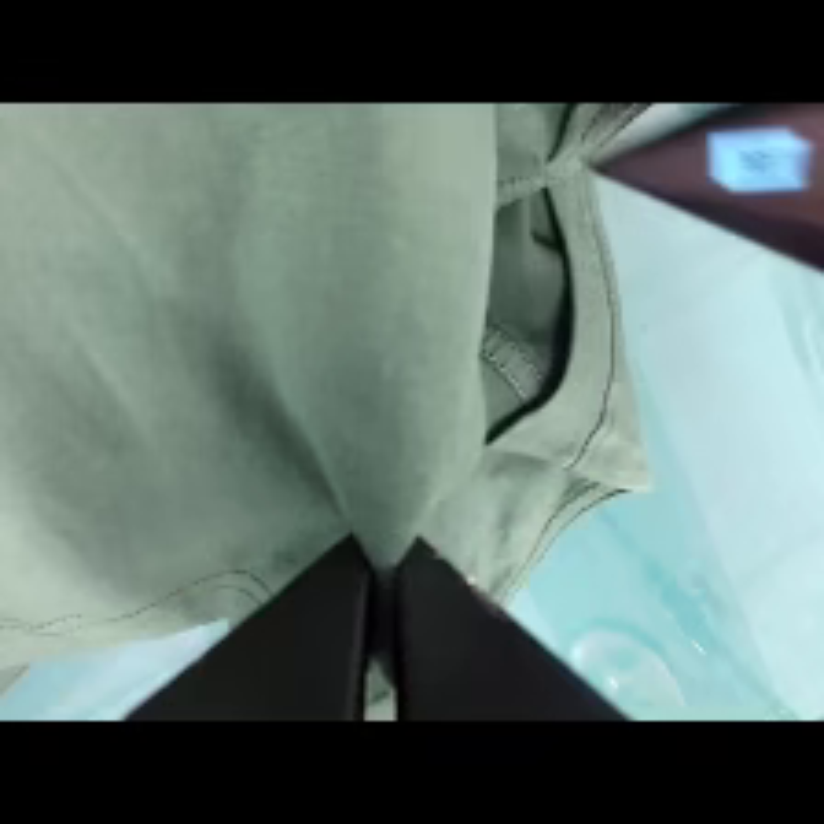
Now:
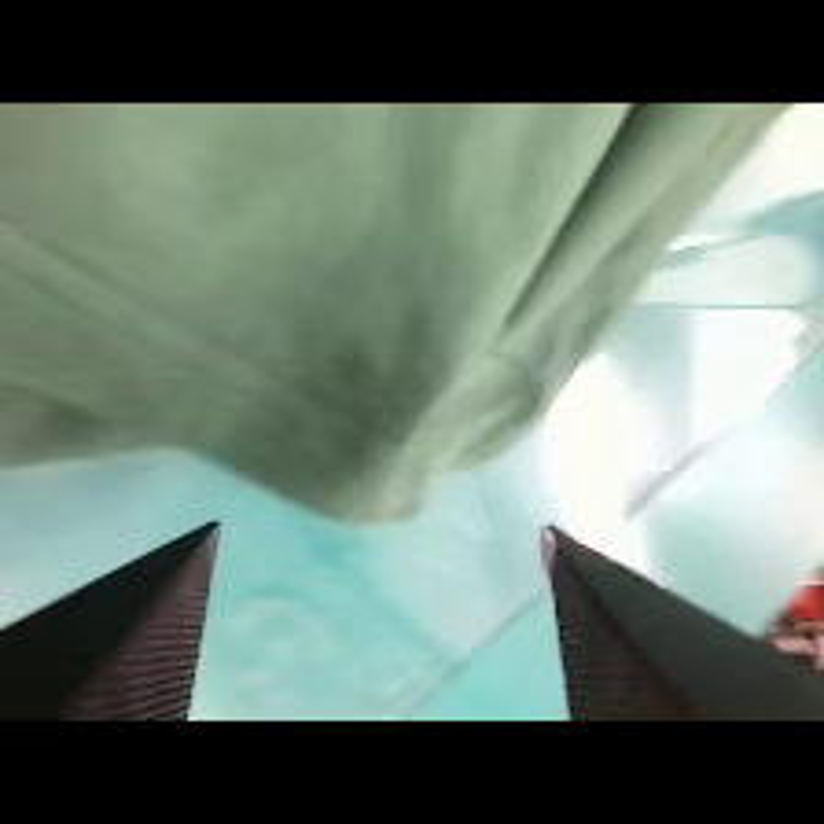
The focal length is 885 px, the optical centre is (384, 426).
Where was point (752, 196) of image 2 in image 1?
out of view
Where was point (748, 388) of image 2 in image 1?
out of view
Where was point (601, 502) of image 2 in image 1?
out of view
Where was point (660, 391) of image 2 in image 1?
out of view
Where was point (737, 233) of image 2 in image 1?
out of view
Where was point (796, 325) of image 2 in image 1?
out of view
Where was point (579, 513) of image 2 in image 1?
out of view
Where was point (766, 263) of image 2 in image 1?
out of view
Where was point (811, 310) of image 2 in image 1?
out of view
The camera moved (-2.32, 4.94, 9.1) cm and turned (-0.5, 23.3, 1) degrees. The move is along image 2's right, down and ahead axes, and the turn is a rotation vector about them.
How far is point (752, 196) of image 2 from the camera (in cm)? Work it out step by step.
Same point in image 1: out of view, so can't triangulate
Depth ≈ 39.6 cm
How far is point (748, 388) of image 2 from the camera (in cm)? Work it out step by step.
Same point in image 1: out of view, so can't triangulate
Depth ≈ 43.6 cm
